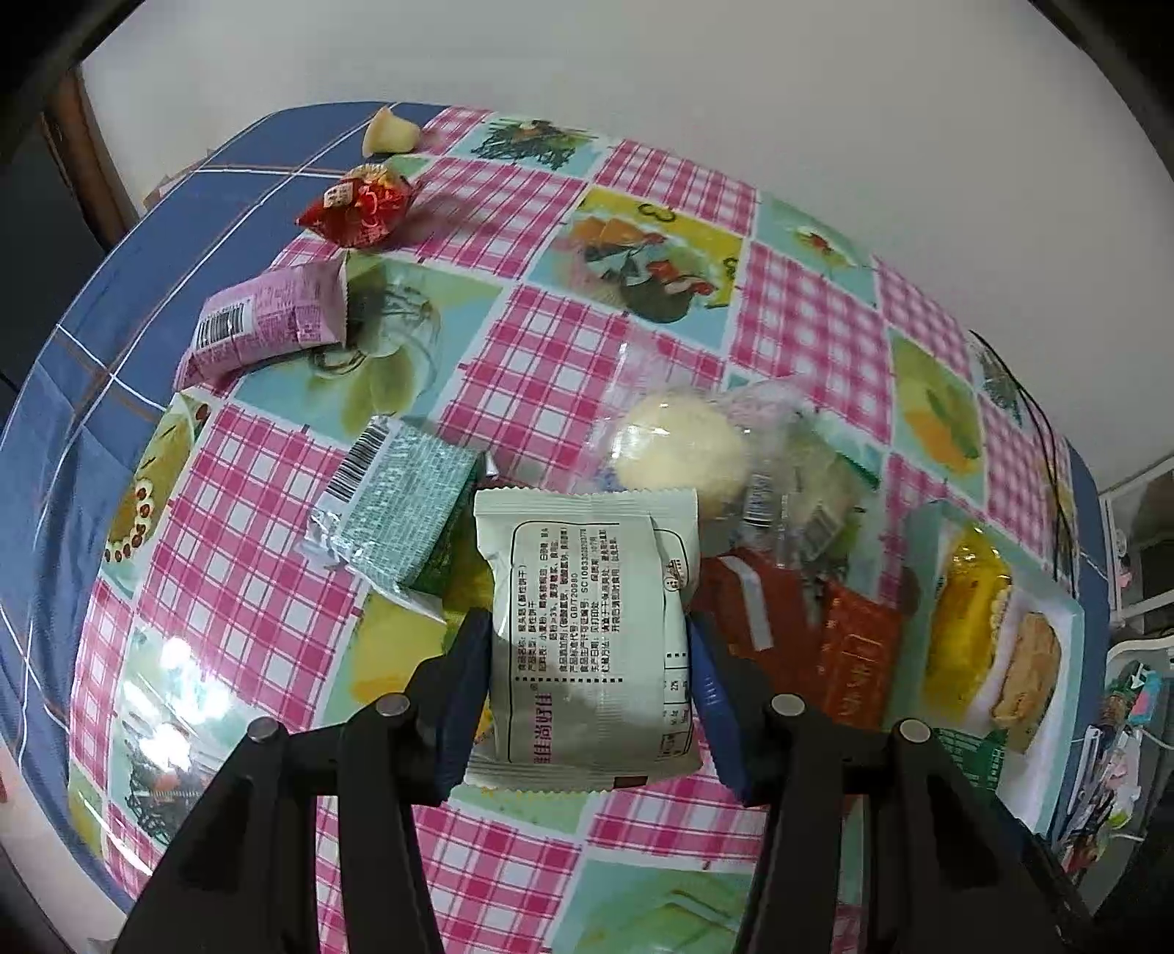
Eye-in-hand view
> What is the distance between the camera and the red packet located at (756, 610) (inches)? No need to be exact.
Its depth is about 7 inches.
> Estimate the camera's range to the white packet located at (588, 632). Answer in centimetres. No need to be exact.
Looks like 10 centimetres.
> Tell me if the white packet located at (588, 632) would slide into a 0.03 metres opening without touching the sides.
no
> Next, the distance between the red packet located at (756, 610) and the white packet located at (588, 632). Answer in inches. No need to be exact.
Around 4 inches.
